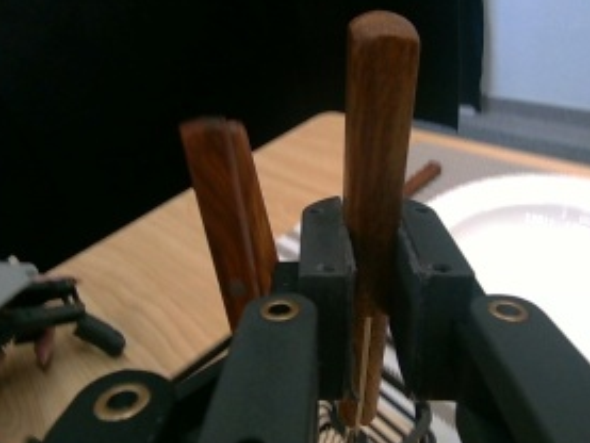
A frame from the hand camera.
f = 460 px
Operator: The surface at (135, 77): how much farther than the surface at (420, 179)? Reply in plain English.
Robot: 695mm farther.
